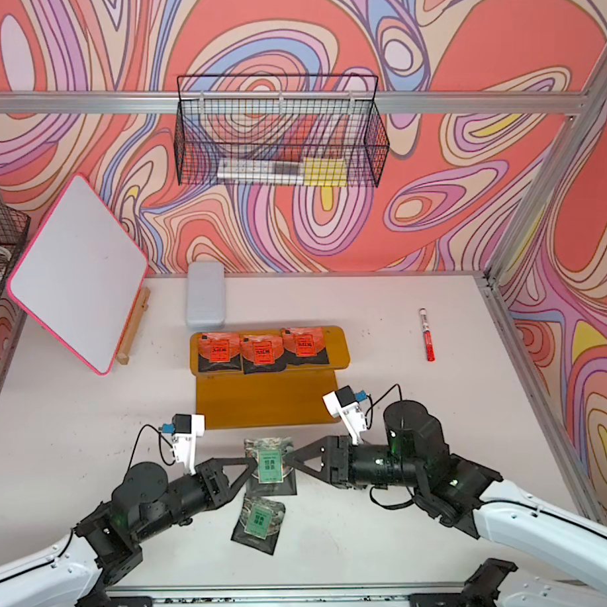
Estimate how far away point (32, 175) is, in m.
1.045
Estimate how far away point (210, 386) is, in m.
1.022
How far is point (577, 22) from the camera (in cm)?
82.1
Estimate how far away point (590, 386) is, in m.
0.942
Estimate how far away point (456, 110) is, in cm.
95.2
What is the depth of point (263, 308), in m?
1.149
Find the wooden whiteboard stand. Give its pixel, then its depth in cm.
(130, 334), 105.0 cm
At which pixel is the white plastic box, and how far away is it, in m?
(205, 286), 1.183 m
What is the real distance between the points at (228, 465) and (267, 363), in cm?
22.1
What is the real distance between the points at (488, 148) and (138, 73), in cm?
72.1
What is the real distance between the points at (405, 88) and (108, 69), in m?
0.555
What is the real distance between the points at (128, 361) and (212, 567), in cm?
45.1
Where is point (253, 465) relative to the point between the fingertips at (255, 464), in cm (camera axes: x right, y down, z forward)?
-0.3, 0.0, -0.6
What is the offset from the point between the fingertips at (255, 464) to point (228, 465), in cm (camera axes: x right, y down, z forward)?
-4.3, -0.6, -2.8
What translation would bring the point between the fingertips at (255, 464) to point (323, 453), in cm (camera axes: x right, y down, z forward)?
9.7, -3.2, -5.4
